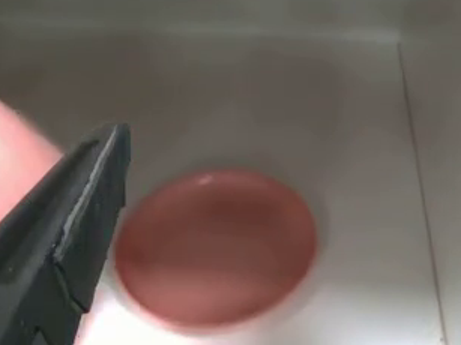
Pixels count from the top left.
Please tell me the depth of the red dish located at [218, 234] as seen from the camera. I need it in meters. 0.427 m
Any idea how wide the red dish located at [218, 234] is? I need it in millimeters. 165 mm
